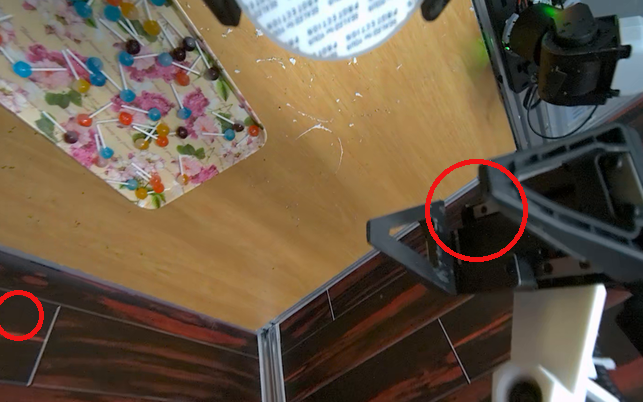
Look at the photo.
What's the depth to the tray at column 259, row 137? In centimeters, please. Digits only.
43.6
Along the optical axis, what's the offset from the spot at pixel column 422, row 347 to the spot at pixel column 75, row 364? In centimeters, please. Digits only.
-11.6
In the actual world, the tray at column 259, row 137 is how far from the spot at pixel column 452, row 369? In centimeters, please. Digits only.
50.5
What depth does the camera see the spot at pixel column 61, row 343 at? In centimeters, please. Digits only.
49.3
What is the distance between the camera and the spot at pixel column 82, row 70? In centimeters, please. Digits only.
34.2
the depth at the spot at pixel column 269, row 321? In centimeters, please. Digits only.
77.2
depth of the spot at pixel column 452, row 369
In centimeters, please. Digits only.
56.2
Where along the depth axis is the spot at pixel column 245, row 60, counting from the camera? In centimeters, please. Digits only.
37.2
